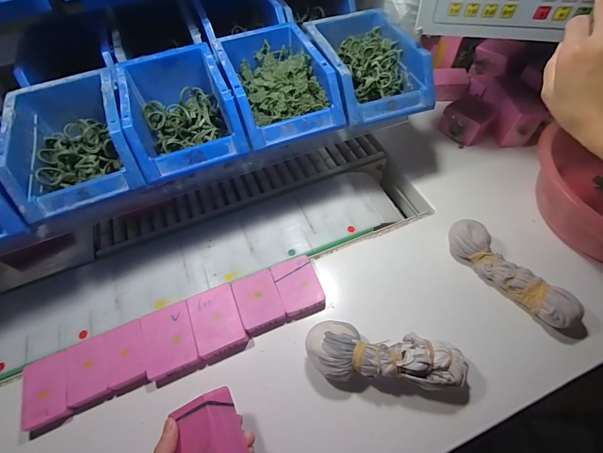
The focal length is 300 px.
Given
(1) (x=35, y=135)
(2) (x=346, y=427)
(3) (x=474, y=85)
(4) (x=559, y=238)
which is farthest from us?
(3) (x=474, y=85)

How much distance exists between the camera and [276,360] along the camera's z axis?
0.361 metres

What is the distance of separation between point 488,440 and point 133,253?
108.4 centimetres

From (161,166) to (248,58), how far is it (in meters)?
0.218

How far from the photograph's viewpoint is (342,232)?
0.443 metres

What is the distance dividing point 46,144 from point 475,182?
61.7 centimetres

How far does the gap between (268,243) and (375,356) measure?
0.210 m

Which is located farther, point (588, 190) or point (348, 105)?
point (588, 190)

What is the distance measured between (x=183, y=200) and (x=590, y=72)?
1.683 ft

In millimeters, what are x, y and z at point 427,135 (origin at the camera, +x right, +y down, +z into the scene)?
(233, -168, 555)

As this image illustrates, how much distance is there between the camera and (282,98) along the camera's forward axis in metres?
0.388

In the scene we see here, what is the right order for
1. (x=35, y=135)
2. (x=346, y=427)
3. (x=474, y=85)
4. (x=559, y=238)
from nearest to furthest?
1. (x=346, y=427)
2. (x=35, y=135)
3. (x=559, y=238)
4. (x=474, y=85)

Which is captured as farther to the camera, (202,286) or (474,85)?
(474,85)

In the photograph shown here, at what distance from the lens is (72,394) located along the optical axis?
1.097 feet

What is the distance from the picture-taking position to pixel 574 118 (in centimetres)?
27.6

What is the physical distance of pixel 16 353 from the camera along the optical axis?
375 mm

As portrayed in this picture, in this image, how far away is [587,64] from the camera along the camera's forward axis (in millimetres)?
257

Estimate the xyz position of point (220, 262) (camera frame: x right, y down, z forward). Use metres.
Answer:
(-0.115, 0.051, 0.426)

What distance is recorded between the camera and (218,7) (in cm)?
49.2

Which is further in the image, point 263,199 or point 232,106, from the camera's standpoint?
point 263,199

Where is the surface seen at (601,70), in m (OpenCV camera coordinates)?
(0.252, -0.131, 0.253)

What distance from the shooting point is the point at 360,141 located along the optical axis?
55.2cm

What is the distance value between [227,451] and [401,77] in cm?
47.9
